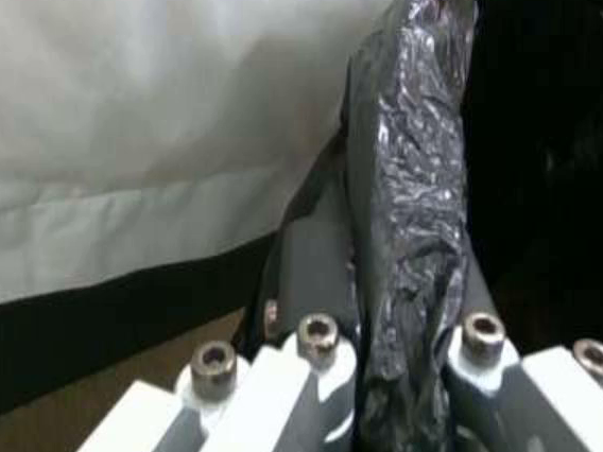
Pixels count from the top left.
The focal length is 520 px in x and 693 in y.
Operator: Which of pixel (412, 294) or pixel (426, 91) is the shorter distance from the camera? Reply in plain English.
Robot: Pixel (412, 294) is in front.
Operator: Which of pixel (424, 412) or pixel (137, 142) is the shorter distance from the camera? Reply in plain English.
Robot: Pixel (424, 412) is in front.
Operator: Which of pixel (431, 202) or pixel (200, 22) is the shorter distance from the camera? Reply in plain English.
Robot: Pixel (431, 202) is in front.
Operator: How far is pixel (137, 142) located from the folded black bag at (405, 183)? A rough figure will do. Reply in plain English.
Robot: About 85 mm, straight-line.
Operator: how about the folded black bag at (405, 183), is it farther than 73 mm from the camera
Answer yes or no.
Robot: yes
